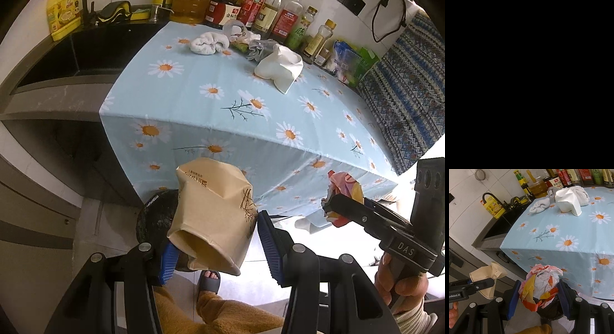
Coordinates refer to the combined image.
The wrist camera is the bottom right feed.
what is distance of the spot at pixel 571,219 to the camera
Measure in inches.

The spot at pixel 571,219 is at a depth of 9.9 in.

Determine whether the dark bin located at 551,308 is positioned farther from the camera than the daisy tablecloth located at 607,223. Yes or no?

Yes

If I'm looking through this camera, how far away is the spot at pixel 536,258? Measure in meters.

Relative to the camera, the spot at pixel 536,258 sits at a depth of 0.326 m.

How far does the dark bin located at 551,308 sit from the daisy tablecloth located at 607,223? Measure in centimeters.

Between the daisy tablecloth located at 607,223 and the dark bin located at 551,308, the distance is 56.5 cm.

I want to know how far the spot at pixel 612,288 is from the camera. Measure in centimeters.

Measured from the camera, the spot at pixel 612,288 is 23.0 cm away.

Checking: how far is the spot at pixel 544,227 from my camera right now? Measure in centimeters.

The estimated depth of the spot at pixel 544,227 from the camera is 30.0 cm.

